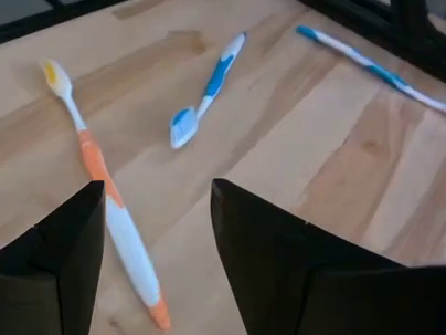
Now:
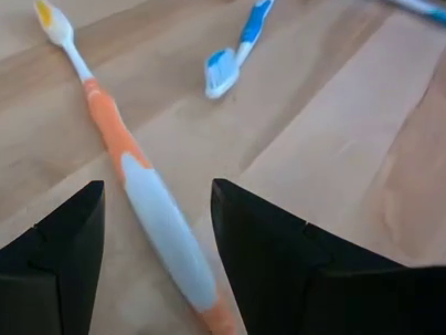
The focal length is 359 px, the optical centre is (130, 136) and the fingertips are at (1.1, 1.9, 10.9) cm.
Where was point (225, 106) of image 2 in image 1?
[185, 153]
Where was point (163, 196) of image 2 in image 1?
[131, 229]
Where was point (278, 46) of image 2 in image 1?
[235, 98]
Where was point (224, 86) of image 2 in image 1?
[184, 139]
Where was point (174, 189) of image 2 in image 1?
[139, 223]
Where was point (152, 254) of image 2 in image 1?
[120, 270]
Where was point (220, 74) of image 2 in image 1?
[181, 131]
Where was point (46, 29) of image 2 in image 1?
[51, 85]
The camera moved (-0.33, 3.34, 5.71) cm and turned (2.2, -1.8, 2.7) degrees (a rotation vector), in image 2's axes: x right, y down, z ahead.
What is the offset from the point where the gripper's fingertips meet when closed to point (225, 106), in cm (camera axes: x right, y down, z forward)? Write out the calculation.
In image 1: (185, 153)
Lens distortion: small
With the camera's turn undone = (185, 153) rotated by (-2.2, 1.8, -2.7) degrees = (198, 164)
Disparity in y = 164 − 106 = 58 px
Pixels from centre = 164 − 136 = 28 px
Depth = (focal length × move down − pixels from centre × move ahead) / disparity = (359 × 3.34 − 28 × 5.71) / 58 = (1199.06 − 159.88) / 58 = 1039.18 / 58 = 17.9 cm
Right of the camera = (x − centre x) × depth / focal length = (225 − 130) × 17.9 / 359 = 4.7 cm
Down from the camera = (y − centre y) × depth / focal length = (106 − 136) × 17.9 / 359 = -1.5 cm
Offset = (right, down, depth) − fingertips = (4.7, -1.5, 17.9) − (1.1, 1.9, 10.9) = (3.6, -3.4, 7.0) cm
Between the fingers? no
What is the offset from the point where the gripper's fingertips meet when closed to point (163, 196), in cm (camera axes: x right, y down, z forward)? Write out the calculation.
In image 1: (131, 229)
Lens distortion: small
With the camera's turn undone = (131, 229) rotated by (-2.2, 1.8, -2.7) degrees = (147, 244)
Disparity in y = 244 − 196 = 48 px
Pixels from centre = 244 − 136 = 108 px
Depth = (focal length × move down − pixels from centre × move ahead) / disparity = (359 × 3.34 − 108 × 5.71) / 48 = (1199.06 − 616.68) / 48 = 582.38 / 48 = 12.1 cm
Right of the camera = (x − centre x) × depth / focal length = (163 − 130) × 12.1 / 359 = 1.1 cm
Down from the camera = (y − centre y) × depth / focal length = (196 − 136) × 12.1 / 359 = 2.0 cm
Offset = (right, down, depth) − fingertips = (1.1, 2.0, 12.1) − (1.1, 1.9, 10.9) = (0.0, 0.1, 1.2) cm
Between the fingers? maybe
